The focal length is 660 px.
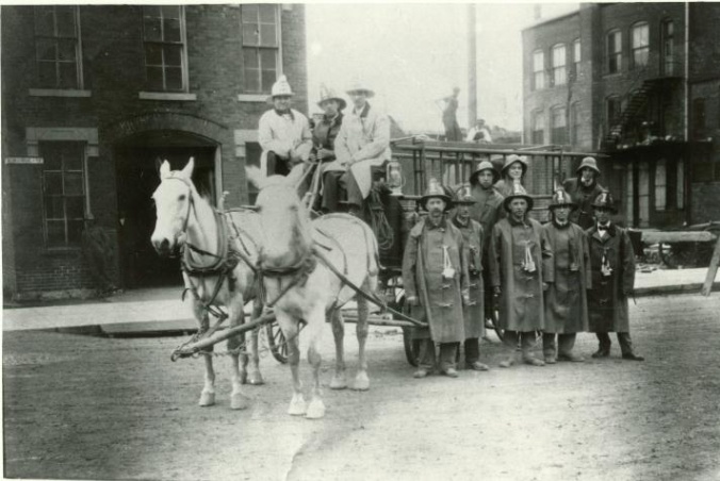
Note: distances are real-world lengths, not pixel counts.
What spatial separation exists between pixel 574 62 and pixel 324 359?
25171 mm

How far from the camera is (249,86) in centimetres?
1266

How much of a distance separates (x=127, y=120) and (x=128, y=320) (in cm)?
322

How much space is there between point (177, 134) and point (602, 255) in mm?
7596

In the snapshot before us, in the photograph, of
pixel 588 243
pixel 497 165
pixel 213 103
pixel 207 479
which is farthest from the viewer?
pixel 213 103

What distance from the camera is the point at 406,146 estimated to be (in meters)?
8.11

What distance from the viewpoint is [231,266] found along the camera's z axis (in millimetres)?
6188

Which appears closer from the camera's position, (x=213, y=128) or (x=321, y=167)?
(x=321, y=167)

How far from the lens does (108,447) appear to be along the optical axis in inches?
207

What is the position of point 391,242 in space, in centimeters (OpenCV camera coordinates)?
(38, 2, 791)

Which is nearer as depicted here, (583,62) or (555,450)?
(555,450)

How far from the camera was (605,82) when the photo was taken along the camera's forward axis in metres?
28.6

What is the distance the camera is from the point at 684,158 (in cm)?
2478

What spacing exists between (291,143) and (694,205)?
69.4 feet

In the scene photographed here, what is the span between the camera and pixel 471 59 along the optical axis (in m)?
9.23

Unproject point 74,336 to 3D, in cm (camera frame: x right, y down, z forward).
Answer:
(-430, 145, 988)

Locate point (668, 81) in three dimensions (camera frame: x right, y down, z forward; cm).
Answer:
(1210, -625, 2578)

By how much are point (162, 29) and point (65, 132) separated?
2125mm

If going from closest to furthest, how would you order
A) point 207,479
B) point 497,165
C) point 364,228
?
point 207,479, point 364,228, point 497,165

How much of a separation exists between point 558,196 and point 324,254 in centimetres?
366

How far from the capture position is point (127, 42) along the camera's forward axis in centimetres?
880

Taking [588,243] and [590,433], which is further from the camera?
[588,243]

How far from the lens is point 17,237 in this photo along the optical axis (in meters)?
7.94
